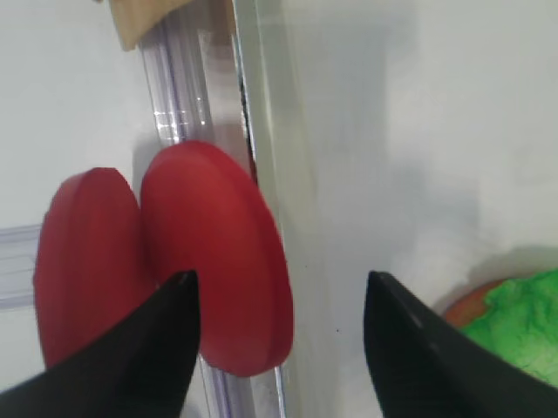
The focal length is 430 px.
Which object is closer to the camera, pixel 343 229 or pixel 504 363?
pixel 504 363

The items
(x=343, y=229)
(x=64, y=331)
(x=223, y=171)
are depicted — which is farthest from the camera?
(x=343, y=229)

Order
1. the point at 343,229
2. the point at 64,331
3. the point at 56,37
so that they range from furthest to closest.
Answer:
the point at 343,229, the point at 56,37, the point at 64,331

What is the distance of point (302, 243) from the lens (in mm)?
193

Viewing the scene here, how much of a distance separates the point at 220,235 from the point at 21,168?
0.106 meters

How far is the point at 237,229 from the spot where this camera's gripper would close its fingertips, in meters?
0.022

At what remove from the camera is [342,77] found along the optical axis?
0.588ft

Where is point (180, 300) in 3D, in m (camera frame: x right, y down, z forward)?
(-0.023, 0.025, 0.099)

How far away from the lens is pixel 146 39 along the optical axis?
17.0 cm

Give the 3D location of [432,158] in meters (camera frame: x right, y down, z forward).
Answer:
(0.068, -0.014, 0.190)

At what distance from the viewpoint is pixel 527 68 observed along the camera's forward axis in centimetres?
18.3

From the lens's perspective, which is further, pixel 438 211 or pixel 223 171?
pixel 438 211

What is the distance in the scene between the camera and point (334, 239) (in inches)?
7.65

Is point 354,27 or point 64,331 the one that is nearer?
point 64,331

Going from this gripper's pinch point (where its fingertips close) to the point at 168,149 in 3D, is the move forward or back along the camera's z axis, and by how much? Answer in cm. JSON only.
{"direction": "forward", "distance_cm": 1.9}

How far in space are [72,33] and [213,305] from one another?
0.119m

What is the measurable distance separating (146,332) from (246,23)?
128mm

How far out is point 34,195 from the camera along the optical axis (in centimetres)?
17.7

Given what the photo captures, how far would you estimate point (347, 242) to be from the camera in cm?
19.5

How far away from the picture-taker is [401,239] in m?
0.197

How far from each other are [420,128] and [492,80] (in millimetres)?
36

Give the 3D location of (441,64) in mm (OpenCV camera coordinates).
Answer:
(68, -53, 181)

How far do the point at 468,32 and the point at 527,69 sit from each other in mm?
31

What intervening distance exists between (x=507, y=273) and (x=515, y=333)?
2.9cm

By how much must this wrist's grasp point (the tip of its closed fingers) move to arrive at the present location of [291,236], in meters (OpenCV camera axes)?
(0.004, -0.007, 0.070)

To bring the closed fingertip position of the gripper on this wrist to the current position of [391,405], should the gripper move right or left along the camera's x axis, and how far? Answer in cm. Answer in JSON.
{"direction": "right", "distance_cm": 2.4}

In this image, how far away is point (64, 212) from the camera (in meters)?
0.111
